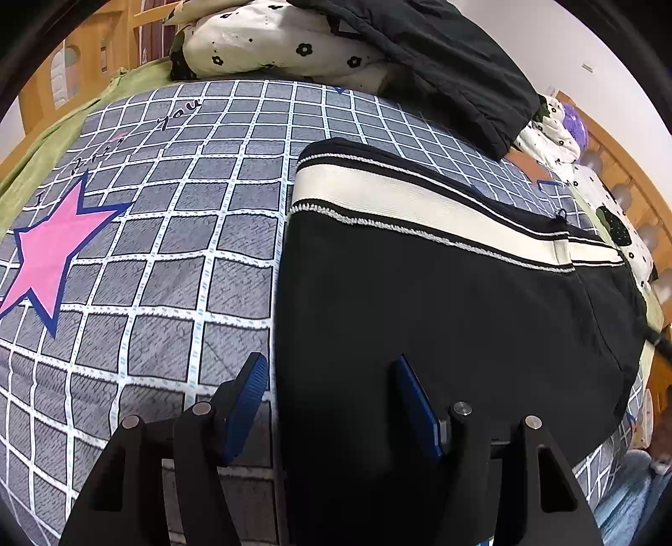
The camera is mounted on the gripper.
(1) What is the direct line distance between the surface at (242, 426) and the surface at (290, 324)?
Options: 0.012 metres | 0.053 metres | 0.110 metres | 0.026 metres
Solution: 0.053 metres
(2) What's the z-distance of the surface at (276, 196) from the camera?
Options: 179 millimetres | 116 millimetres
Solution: 179 millimetres
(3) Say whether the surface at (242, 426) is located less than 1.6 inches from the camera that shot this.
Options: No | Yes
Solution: No
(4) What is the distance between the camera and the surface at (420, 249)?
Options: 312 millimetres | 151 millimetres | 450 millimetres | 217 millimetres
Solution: 151 millimetres
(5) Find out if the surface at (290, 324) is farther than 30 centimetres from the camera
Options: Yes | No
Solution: No
